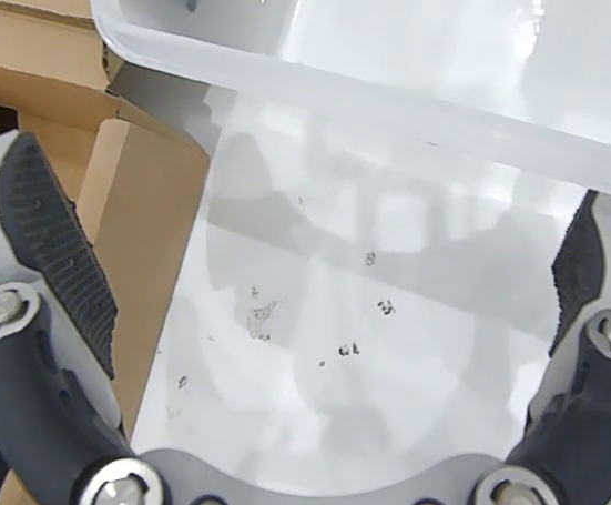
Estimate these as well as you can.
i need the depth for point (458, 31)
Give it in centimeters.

~19.0 cm

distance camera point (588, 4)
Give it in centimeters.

~18.0 cm

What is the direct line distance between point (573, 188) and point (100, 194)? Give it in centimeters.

~15.6 cm

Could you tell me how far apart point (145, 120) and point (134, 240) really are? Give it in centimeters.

~4.0 cm

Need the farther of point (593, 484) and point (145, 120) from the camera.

point (145, 120)

